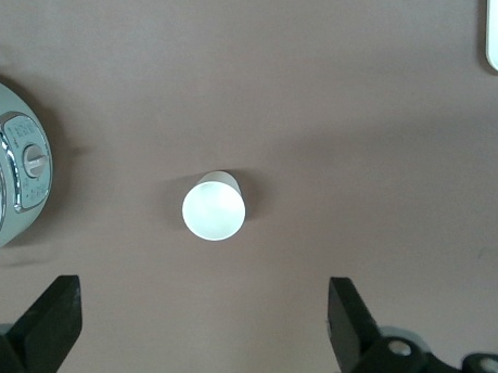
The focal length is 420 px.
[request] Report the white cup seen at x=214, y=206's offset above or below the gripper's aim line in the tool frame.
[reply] down by 4.5 cm
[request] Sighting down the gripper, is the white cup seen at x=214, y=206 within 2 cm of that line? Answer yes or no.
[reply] no
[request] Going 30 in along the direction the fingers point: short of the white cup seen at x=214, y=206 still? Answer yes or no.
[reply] no
